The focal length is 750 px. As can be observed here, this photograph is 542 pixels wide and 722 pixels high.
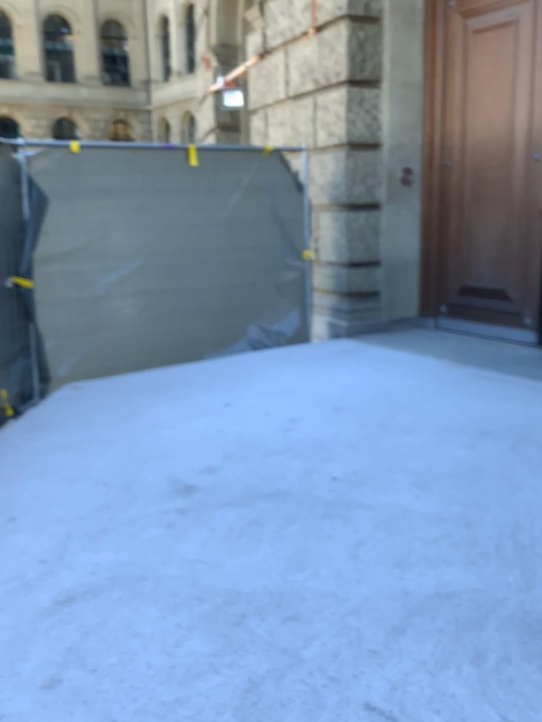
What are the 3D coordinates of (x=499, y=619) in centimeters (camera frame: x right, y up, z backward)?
(74, -83, -237)

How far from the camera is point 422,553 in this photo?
2.80 metres

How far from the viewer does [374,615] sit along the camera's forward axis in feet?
7.96

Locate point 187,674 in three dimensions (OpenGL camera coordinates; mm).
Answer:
(-245, -925, -2185)

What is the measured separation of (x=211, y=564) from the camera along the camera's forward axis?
9.19 ft

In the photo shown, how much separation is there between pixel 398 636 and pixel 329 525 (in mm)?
785

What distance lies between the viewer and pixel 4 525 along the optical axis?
3.20m

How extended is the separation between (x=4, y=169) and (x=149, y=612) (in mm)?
3535

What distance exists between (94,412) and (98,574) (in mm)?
2164

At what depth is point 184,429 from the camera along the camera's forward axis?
4.35m

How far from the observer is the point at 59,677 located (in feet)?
7.21

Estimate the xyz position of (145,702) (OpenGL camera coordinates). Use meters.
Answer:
(-0.35, -0.96, -2.08)

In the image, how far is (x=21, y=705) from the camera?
210 centimetres

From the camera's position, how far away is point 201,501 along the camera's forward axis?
336 cm

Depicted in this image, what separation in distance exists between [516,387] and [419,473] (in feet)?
4.86

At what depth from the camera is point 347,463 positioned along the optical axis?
3.71 m
